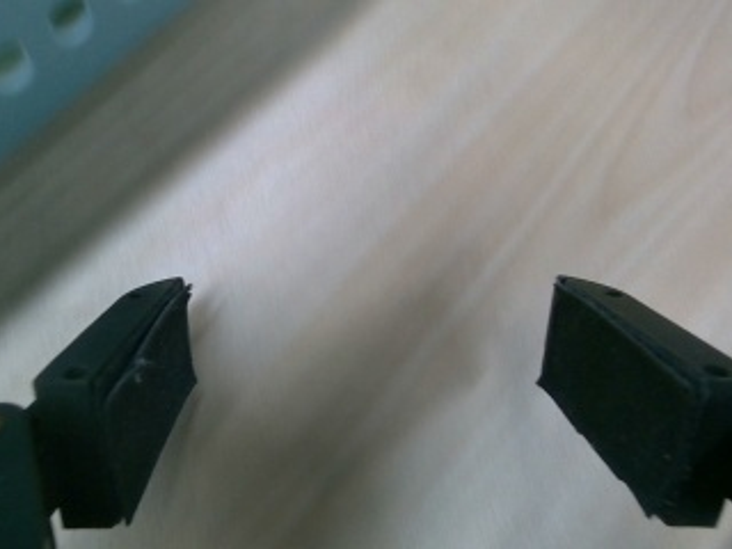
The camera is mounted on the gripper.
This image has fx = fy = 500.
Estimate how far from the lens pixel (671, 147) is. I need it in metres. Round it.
0.14 m
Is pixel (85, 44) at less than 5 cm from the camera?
no
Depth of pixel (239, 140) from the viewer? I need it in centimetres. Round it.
12 cm
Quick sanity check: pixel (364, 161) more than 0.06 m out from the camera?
yes
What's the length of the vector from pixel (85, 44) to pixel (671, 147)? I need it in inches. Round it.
6 in
